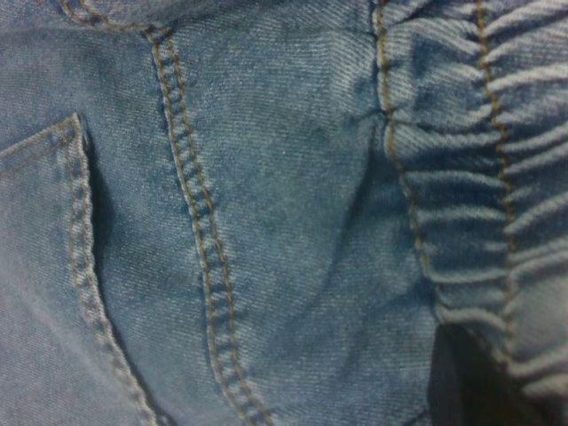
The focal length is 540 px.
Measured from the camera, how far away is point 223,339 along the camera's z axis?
6.09 inches

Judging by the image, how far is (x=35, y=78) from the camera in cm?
18.5

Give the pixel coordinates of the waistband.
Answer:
[497, 177]

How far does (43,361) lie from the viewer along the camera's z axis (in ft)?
0.655

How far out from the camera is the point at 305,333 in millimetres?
144

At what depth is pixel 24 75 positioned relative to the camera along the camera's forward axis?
0.615 feet

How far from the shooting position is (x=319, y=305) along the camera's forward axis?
0.468 feet

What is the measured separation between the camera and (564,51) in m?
0.107
